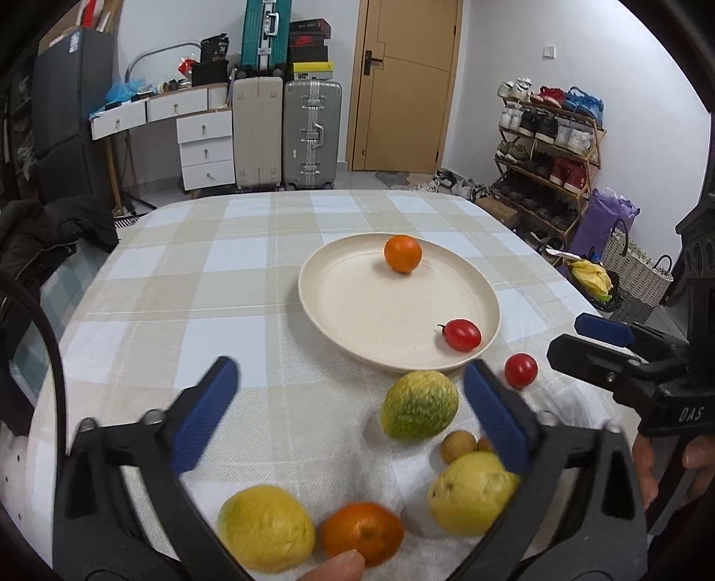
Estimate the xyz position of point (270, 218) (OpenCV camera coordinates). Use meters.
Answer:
(-0.122, -0.093, 0.400)

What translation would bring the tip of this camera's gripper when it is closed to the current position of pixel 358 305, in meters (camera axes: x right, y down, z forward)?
(0.008, -0.011, 0.130)

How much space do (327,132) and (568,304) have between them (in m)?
1.636

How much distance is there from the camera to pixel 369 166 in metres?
2.371

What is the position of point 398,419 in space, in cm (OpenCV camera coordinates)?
(2.8, 8.0, 14.0)

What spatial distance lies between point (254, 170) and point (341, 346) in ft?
5.595

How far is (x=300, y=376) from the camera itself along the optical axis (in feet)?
0.638

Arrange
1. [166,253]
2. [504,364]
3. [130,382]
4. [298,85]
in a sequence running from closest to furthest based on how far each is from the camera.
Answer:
[130,382] → [504,364] → [166,253] → [298,85]

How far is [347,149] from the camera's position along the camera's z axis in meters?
2.217

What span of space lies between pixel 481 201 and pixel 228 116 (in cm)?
164.6

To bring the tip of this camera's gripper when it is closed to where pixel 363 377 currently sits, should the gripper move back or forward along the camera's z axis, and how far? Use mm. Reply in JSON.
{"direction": "forward", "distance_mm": 68}

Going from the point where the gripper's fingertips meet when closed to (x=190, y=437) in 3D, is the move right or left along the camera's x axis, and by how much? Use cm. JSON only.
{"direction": "left", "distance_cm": 4.6}

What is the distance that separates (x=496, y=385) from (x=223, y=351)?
0.649 ft

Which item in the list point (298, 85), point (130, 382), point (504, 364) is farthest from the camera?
point (298, 85)

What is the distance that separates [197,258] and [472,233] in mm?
419

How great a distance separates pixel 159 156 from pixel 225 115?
86.0 centimetres

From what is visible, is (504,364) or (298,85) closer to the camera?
(504,364)

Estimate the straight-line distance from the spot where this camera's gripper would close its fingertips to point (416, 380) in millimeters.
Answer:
54

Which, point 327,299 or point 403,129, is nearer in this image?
point 327,299

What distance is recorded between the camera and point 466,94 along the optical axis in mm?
2015

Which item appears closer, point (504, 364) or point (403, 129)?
point (504, 364)

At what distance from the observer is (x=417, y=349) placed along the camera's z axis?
221 mm

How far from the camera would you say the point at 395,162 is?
241.7 cm

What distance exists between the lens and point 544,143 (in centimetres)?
113.5

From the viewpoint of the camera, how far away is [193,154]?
4.556 ft

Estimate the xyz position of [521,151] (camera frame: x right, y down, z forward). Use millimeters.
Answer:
(1124, -836, 1397)

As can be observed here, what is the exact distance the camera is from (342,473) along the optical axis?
0.137 metres
